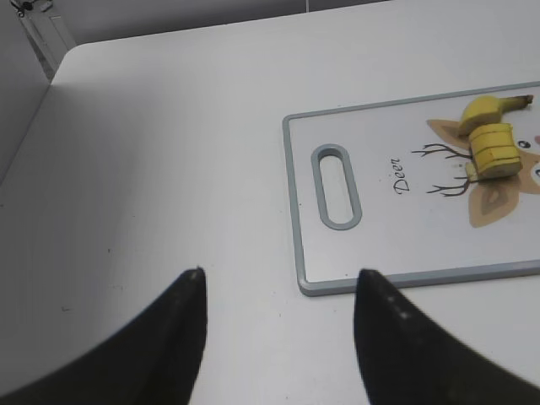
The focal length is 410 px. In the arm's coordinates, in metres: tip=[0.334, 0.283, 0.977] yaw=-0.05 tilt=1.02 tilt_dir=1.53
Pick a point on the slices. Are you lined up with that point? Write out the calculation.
Slices: pixel (493, 148)
Spot straight below the gripper: below the image
Gap right in the image ≈ 0.194 m
Gap up in the image ≈ 0.217 m
Image right, in the arm's axes = (cos(yaw), sin(yaw)) = (cos(-0.05), sin(-0.05)) = (0.999, -0.050)
Image up, in the arm's axes = (-sin(yaw), cos(yaw)) = (0.050, 0.999)
Move = gap right · image right + gap up · image up = 0.194 · (0.999, -0.050) + 0.217 · (0.050, 0.999) = (0.205, 0.207) m
Goal = tip + move = (0.334, 0.283) + (0.205, 0.207) = (0.539, 0.490) m
Length of the move = √(0.205² + 0.207²) = 0.291 m
Lined up (within 0.02 m)? 0.291 ≥ 0.02, so no
